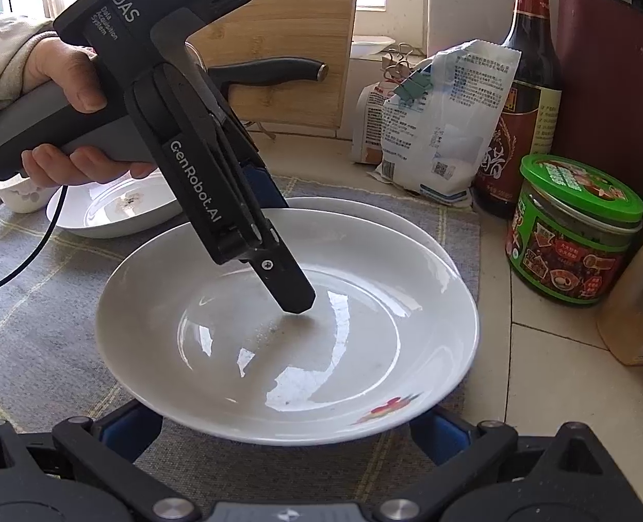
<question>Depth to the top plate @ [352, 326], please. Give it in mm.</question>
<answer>Maybe 173 mm.</answer>
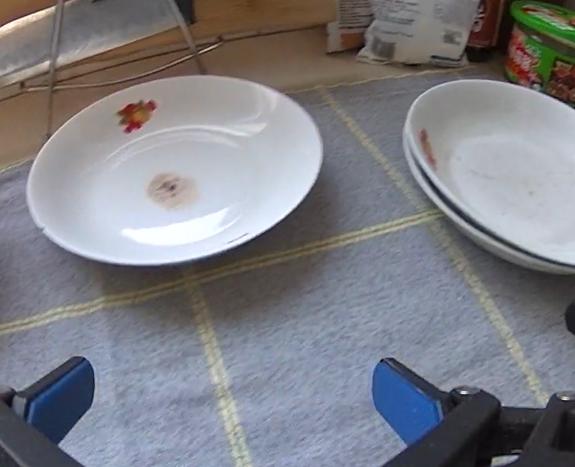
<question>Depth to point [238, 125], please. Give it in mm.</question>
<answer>Maybe 318 mm.</answer>
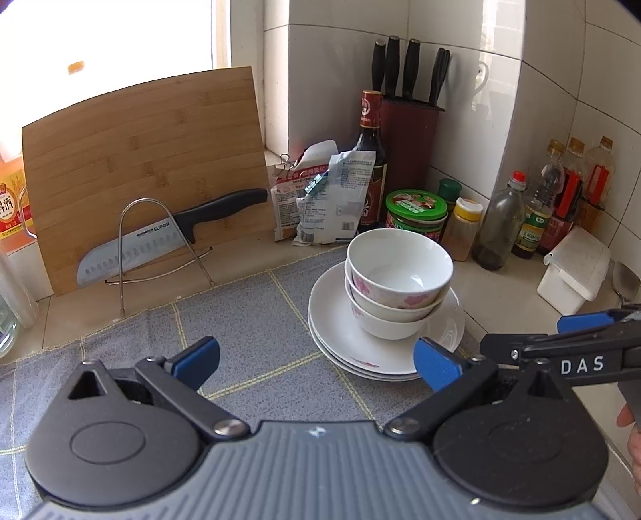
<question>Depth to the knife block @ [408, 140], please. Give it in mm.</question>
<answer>Maybe 449 mm.</answer>
